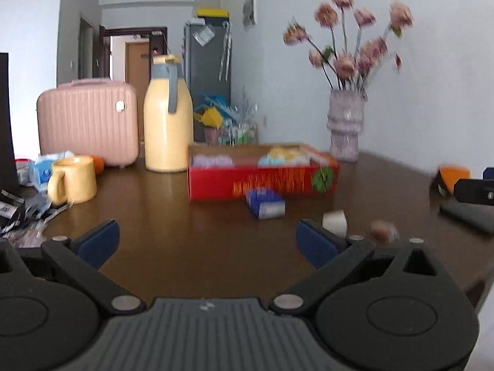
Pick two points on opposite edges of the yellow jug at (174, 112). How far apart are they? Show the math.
Physical span ≈ 13.6 cm
Edges: (143, 114), (192, 112)
Span in the image = √((192 − 143)² + (114 − 112)²) = 49 px
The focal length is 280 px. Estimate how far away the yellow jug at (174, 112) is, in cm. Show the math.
Depth = focal length × physical span / span in the image = 280 × 13.6 / 49 = 77.7 cm
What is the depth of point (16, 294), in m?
0.050
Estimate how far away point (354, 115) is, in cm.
83.0
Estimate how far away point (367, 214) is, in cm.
46.4
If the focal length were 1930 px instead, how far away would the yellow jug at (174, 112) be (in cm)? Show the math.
Depth = focal length × physical span / span in the image = 1930 × 13.6 / 49 = 535.7 cm
